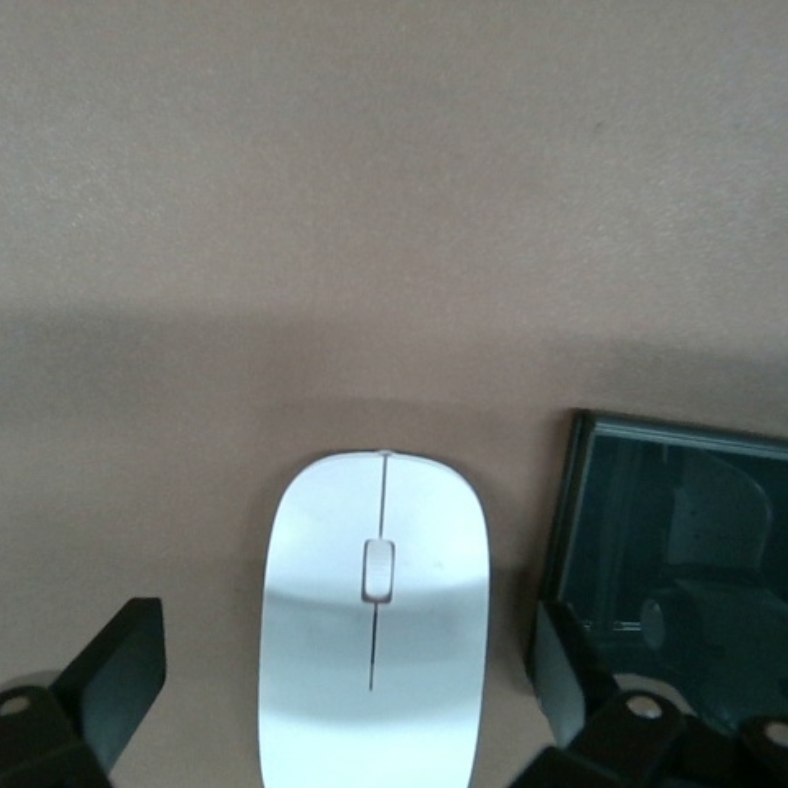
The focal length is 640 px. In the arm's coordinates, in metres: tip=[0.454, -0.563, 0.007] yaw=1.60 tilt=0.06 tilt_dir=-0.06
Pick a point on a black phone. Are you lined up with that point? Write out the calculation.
Black phone: pixel (714, 557)
Going straight down, the gripper lands at: (351, 641)
Error right in the image ≈ 0.092 m
Error up in the image ≈ 0.022 m
Image right, in the arm's axes = (cos(yaw), sin(yaw)) = (cos(1.60), sin(1.60)) = (-0.029, 1.000)
Image up, in the arm's axes = (-sin(yaw), cos(yaw)) = (-1.000, -0.029)
Move = error right × image right + error up × image up = 0.092 × (-0.029, 1.000) + 0.022 × (-1.000, -0.029) = (-0.025, 0.091) m
Target = tip + move = (0.454, -0.563) + (-0.025, 0.091) = (0.429, -0.472) m
Distance to move = √((-0.025)² + 0.091²) = 0.094 m
Lined up (within 0.02 m)? 0.094 ≥ 0.02, so no
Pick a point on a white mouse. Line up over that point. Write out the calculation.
White mouse: pixel (378, 608)
Going straight down, the gripper lands at: (351, 641)
Error right in the image ≈ 0.007 m
Error up in the image ≈ 0.014 m
Image right, in the arm's axes = (cos(yaw), sin(yaw)) = (cos(1.60), sin(1.60)) = (-0.029, 1.000)
Image up, in the arm's axes = (-sin(yaw), cos(yaw)) = (-1.000, -0.029)
Move = error right × image right + error up × image up = 0.007 × (-0.029, 1.000) + 0.014 × (-1.000, -0.029) = (-0.014, 0.007) m
Target = tip + move = (0.454, -0.563) + (-0.014, 0.007) = (0.440, -0.556) m
Distance to move = √((-0.014)² + 0.007²) = 0.016 m
Already lined up (within 0.02 m)? 0.016 < 0.02, so yes
